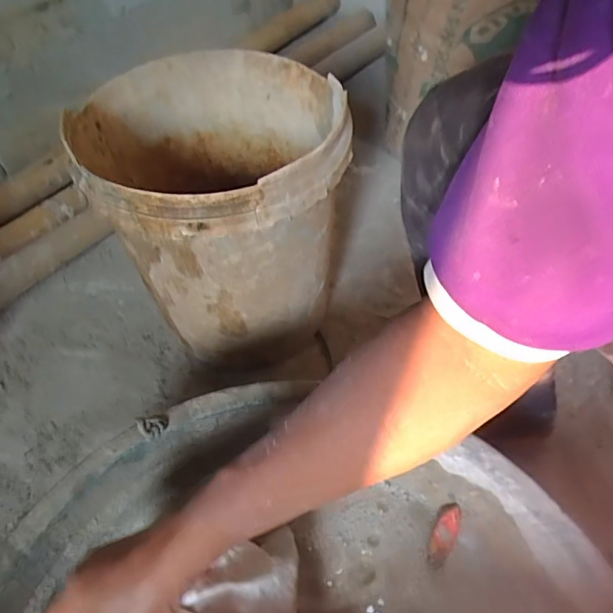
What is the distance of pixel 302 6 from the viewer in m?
1.227

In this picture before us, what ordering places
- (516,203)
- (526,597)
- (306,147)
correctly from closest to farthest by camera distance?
(516,203), (526,597), (306,147)

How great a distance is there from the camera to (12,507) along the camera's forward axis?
2.015 ft

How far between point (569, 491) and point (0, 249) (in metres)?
0.912

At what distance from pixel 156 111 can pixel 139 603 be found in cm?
56.8

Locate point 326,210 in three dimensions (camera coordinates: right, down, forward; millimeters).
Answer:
(23, -111, 563)

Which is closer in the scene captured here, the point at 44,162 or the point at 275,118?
the point at 275,118

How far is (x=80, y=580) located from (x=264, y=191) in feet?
1.120

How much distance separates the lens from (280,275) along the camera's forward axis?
577 mm

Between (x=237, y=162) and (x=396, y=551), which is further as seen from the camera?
(x=237, y=162)

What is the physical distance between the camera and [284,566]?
416 mm

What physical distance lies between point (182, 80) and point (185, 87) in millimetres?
11

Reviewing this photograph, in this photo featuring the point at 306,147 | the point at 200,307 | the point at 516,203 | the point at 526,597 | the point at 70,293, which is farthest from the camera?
the point at 70,293

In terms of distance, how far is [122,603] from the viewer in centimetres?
31.5

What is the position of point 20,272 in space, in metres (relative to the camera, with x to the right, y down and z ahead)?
(-0.451, -0.054, 0.770)

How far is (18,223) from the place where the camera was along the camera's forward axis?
79.5cm

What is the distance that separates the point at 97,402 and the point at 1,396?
14.1cm

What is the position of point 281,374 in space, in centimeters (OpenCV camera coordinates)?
(-4.0, 10.7, 76.3)

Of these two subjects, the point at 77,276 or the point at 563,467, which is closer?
the point at 563,467

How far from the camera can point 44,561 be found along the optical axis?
0.417m

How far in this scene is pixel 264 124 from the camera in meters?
0.691

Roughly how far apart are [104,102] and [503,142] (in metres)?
0.506

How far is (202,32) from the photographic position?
1077 millimetres
